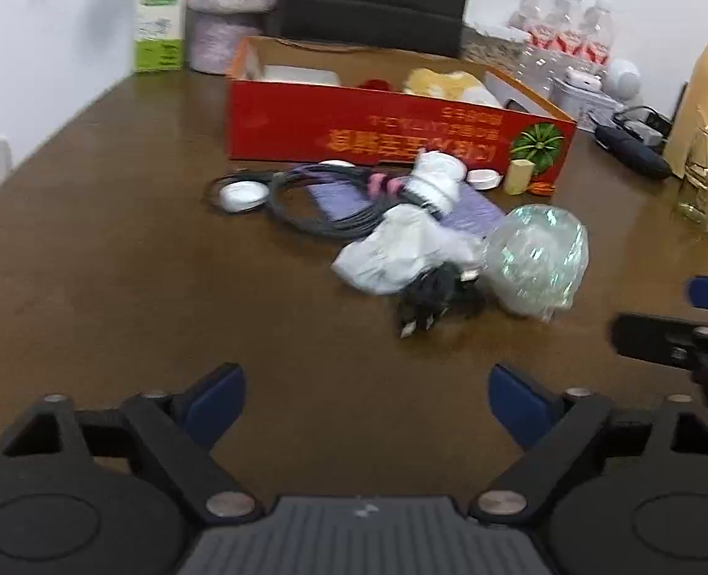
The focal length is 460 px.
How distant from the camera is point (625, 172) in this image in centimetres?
52.0

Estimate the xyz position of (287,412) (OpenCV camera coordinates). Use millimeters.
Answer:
(-29, 55, 197)

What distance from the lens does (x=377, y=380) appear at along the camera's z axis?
0.218 metres

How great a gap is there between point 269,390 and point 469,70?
522mm

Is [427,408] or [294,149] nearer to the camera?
[427,408]

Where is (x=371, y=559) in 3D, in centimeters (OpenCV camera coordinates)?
(0.2, 3.4, 5.1)

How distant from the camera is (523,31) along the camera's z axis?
62.7cm

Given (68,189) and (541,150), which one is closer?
(68,189)

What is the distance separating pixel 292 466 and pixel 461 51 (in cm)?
61.2

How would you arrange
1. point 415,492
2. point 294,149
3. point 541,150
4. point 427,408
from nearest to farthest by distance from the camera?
point 415,492 → point 427,408 → point 294,149 → point 541,150

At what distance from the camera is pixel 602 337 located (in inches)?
10.23

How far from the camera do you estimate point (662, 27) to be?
64.2 centimetres

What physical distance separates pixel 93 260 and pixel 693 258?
50.4cm

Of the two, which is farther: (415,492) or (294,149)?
(294,149)

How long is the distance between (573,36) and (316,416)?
75.1cm

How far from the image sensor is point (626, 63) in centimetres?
65.9

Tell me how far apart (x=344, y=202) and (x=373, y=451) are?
192 millimetres

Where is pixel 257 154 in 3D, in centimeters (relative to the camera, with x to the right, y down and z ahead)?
(-8.2, -11.1, 37.4)

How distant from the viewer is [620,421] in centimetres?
8.3

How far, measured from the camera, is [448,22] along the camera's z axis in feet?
1.842

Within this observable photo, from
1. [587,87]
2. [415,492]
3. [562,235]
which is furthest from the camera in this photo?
[587,87]

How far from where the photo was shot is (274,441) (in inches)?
7.25

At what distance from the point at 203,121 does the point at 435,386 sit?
1.200 ft
